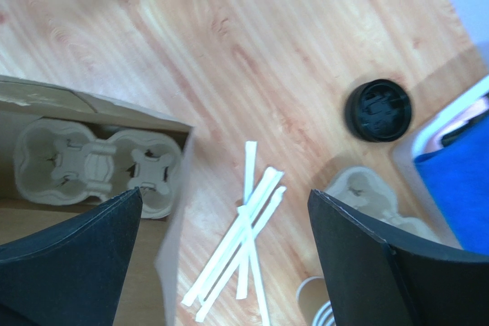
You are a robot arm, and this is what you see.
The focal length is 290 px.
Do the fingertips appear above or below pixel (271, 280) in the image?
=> above
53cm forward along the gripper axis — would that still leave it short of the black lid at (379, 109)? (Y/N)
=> N
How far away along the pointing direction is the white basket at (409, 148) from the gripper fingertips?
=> 17.6cm
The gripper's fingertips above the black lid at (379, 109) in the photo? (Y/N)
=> N
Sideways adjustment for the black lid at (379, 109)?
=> 22.7cm to the right
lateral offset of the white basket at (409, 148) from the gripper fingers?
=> 24.3cm to the right
